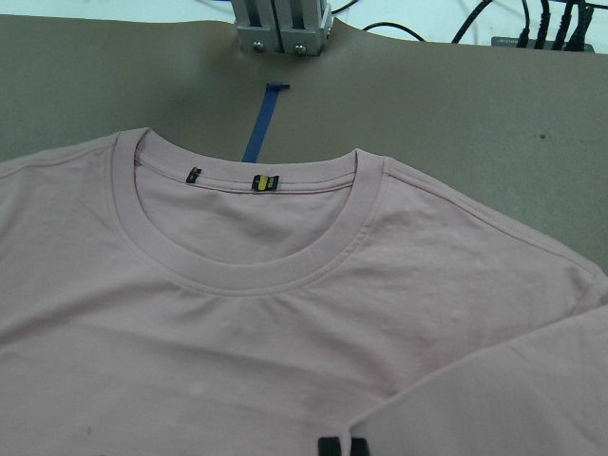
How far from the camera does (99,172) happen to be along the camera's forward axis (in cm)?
31.0

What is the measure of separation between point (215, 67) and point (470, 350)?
270 mm

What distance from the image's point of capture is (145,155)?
1.024ft

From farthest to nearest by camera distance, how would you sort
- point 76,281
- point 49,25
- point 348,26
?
point 49,25 → point 348,26 → point 76,281

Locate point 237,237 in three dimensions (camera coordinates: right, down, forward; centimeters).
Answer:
(-4.3, 0.7, 27.4)

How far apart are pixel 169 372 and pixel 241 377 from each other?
0.04 m

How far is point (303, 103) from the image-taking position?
317 millimetres

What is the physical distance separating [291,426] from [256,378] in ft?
0.10

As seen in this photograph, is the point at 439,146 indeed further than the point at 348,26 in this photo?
No

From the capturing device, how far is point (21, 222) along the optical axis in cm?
29.8

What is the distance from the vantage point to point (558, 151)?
10.91 inches

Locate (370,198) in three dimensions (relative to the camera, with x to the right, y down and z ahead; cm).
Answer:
(4.1, -1.8, 27.5)

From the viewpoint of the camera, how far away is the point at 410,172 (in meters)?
0.28

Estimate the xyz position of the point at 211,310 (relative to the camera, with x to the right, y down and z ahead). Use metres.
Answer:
(-0.054, 0.049, 0.255)

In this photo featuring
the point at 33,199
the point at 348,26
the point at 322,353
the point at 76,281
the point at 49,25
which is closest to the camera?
the point at 322,353

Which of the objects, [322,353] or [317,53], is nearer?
[322,353]

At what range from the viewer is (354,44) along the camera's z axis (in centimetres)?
33.5

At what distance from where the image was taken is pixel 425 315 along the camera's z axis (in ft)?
0.79

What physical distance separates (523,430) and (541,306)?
0.214 ft

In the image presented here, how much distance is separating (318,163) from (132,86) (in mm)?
168

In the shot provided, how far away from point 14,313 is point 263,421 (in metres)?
0.17

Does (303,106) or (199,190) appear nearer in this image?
(199,190)

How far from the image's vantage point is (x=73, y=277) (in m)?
0.27
